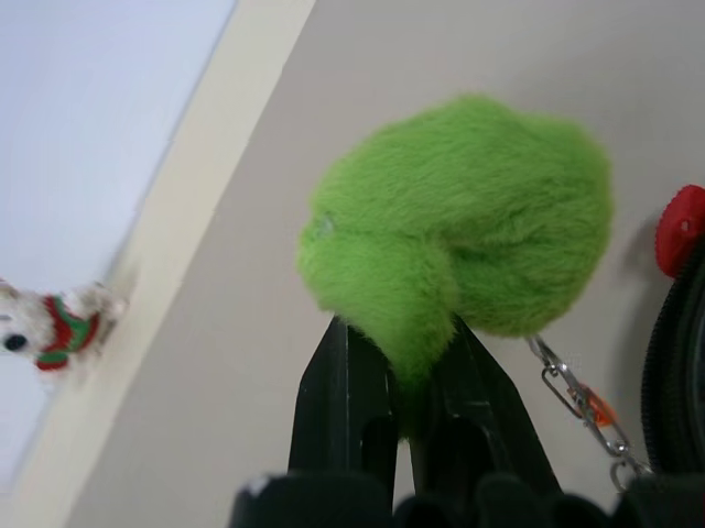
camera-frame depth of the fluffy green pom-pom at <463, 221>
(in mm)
69 millimetres
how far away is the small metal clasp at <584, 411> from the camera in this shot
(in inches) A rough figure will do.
5 inches
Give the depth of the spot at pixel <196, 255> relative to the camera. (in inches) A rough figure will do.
14 inches
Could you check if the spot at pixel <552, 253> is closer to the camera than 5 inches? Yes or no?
yes
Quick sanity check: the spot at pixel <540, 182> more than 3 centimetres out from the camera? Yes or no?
yes
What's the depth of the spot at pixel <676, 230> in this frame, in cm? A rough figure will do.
12 centimetres
